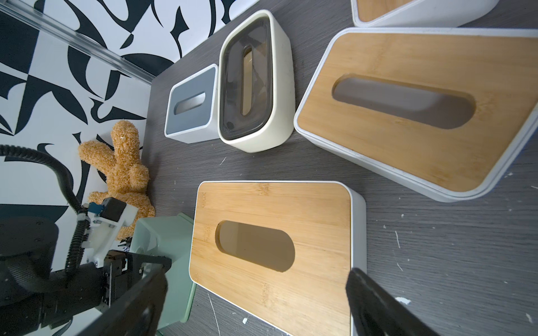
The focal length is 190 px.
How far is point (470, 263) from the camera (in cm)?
17.1
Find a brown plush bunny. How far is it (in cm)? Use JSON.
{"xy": [118, 163], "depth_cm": 56.4}
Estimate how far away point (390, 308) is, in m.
0.07
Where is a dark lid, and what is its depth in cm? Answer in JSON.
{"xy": [247, 60], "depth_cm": 30.6}
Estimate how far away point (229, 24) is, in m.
0.47
